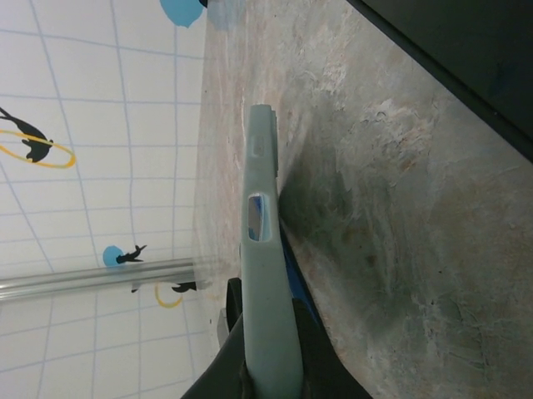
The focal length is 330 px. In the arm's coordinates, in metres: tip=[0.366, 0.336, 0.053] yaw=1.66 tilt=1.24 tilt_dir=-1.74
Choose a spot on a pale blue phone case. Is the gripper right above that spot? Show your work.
Pale blue phone case: at (262, 249)
Spot straight below the gripper: (398, 293)
Gap right in the image ≈ 0.004 m
Gap up in the image ≈ 0.024 m
Image right, in the arm's axes = (cos(yaw), sin(yaw)) = (cos(1.66), sin(1.66)) = (-0.089, 0.996)
Image up, in the arm's axes = (-sin(yaw), cos(yaw)) = (-0.996, -0.089)
Move = gap right × image right + gap up × image up = 0.004 × (-0.089, 0.996) + 0.024 × (-0.996, -0.089) = (-0.024, 0.002) m
New position = tip + move = (0.366, 0.336) + (-0.024, 0.002) = (0.342, 0.338) m
Length of the move = √((-0.024)² + 0.002²) = 0.024 m
Lined up (within 0.02 m)? 0.024 ≥ 0.02, so no
